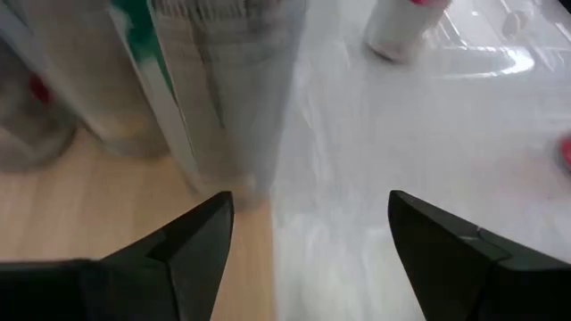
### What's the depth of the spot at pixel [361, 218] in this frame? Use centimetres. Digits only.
22.9

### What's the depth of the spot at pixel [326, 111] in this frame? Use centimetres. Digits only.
27.8

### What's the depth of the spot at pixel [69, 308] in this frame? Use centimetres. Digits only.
3.7

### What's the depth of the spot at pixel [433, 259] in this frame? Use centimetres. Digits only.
8.1

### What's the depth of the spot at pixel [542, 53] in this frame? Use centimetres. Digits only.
36.3

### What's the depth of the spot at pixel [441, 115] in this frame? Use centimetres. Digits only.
29.2

